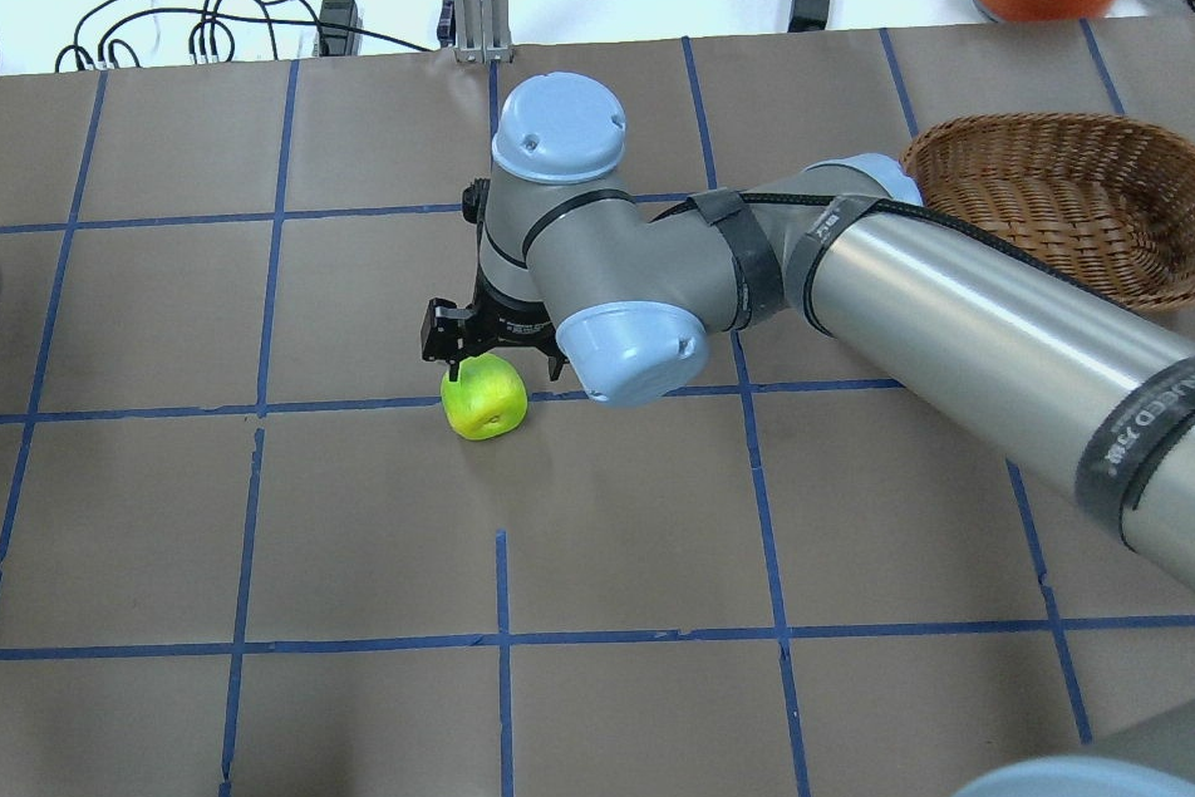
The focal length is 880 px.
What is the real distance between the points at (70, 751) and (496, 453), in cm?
46.3
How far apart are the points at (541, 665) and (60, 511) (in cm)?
49.2
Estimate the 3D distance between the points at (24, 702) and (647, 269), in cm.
67.7
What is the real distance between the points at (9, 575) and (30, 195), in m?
0.463
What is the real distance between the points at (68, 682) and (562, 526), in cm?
47.3
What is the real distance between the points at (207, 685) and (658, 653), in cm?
40.2
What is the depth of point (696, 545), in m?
0.812
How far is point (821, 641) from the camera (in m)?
0.772
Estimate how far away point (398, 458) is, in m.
0.862
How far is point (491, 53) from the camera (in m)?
1.046
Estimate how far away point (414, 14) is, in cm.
122.0
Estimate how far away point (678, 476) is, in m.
0.842
